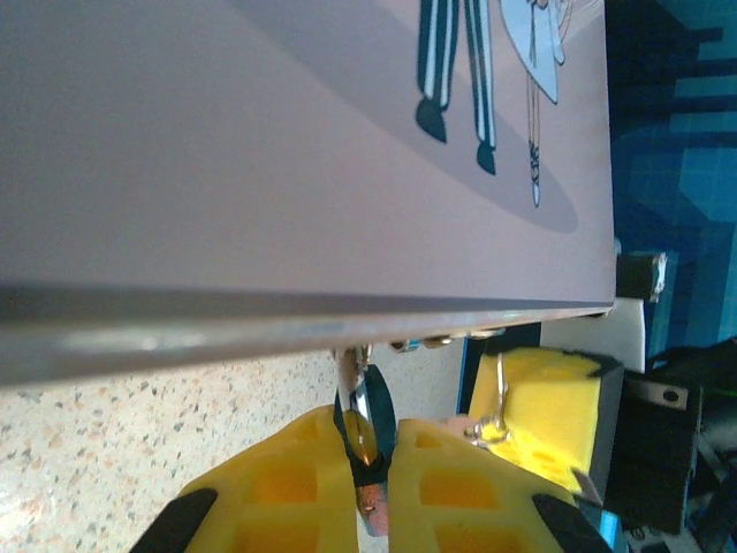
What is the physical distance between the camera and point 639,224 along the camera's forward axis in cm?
57.5

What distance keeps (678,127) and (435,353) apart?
420mm

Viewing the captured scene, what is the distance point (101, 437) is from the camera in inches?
5.71

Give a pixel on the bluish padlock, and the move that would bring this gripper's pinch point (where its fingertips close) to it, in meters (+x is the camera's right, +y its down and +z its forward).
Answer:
(359, 418), offset (-0.003, -0.009, -0.013)

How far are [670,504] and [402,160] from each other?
0.656ft

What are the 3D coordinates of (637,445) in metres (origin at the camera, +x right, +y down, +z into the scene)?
(0.121, 0.076, 0.200)

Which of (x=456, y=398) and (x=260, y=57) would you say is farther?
(x=456, y=398)

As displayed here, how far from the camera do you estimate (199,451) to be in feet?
0.61

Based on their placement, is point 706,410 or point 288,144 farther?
point 706,410

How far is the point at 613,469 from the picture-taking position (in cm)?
19.9

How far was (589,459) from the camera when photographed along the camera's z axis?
159mm

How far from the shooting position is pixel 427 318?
72 millimetres

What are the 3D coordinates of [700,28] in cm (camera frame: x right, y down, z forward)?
(40.6, -30.3, 54.4)

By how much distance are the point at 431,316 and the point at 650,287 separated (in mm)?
193

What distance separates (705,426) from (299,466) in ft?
0.85

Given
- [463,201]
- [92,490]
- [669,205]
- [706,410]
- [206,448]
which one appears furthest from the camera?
[669,205]

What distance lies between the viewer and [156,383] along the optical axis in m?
0.16

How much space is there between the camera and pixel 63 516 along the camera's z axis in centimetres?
13.7
